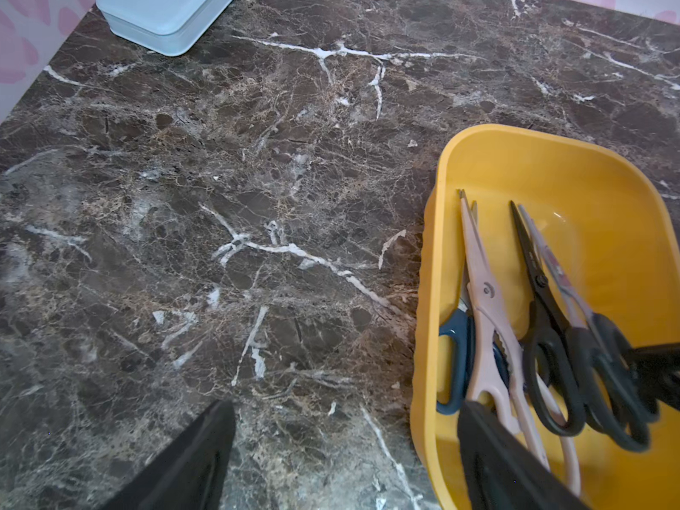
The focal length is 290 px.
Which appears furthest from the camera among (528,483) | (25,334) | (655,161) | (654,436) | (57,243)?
(655,161)

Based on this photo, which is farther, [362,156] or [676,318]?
[362,156]

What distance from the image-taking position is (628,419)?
166 millimetres

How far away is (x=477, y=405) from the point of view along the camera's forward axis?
90mm

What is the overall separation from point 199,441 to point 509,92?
1.309 feet

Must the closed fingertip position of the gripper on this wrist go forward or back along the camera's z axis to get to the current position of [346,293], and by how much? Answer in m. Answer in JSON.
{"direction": "forward", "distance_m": 0.132}

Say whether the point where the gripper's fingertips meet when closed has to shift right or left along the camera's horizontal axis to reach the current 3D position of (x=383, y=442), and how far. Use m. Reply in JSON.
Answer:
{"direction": "right", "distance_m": 0.027}

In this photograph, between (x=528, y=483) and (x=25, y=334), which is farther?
(x=25, y=334)

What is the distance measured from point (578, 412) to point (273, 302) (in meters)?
0.217

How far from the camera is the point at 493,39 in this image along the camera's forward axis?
13.62 inches

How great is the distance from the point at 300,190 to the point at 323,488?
0.686 ft

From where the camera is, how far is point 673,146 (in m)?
0.308

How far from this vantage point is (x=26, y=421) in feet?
0.610

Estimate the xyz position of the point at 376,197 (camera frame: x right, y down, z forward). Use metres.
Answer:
(0.033, -0.049, 0.259)

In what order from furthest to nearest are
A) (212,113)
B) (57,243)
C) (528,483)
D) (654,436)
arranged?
(212,113), (57,243), (654,436), (528,483)

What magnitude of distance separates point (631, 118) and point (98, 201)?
0.548m

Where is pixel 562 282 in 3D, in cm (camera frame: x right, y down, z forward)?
(17.6, 2.1, 22.1)

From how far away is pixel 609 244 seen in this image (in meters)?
0.220

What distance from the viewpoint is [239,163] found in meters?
0.261

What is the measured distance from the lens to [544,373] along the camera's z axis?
7.91 inches

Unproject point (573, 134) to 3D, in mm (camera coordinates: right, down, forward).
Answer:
(254, -122, 304)

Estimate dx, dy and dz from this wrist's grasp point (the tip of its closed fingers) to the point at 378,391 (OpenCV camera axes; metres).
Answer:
(0.026, 0.042, 0.110)

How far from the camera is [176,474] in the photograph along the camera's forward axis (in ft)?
0.205

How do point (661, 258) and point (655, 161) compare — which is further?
point (655, 161)

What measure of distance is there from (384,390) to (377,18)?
38.5 cm

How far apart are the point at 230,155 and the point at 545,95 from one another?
35.0 cm

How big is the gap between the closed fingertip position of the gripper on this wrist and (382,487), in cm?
13.2
